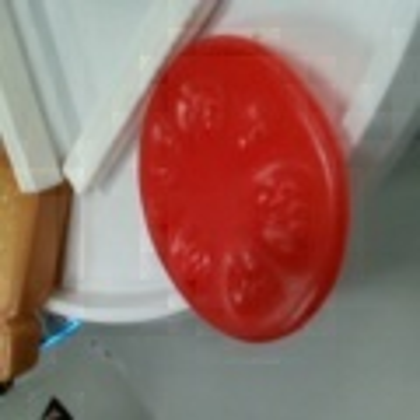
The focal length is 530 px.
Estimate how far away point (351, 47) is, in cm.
10.3
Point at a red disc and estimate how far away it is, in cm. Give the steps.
Location: (243, 173)
Edge pixels: (245, 43), (245, 337)
Size in the image = 337 - 43 = 294 px
Real size ≈ 6.4 cm
Distance = focal length · real size / size in the image = 530 · 6.4 / 294 = 11.5 cm
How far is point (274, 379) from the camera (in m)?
0.263
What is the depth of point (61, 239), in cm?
18.5
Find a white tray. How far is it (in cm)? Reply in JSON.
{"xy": [75, 47], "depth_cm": 15.2}
